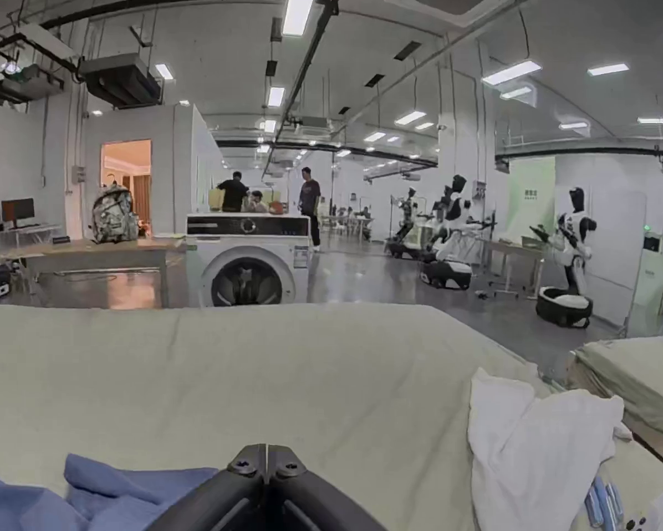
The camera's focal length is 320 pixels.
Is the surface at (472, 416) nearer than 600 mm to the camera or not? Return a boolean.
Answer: True
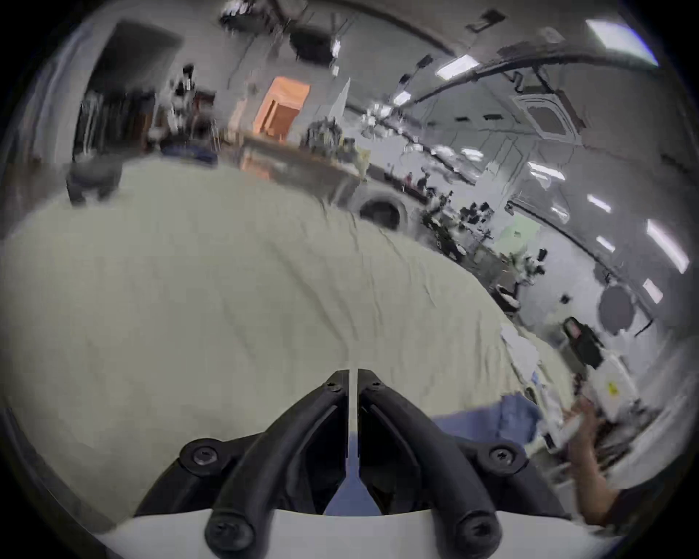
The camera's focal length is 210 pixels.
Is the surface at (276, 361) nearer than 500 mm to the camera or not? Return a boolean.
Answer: True
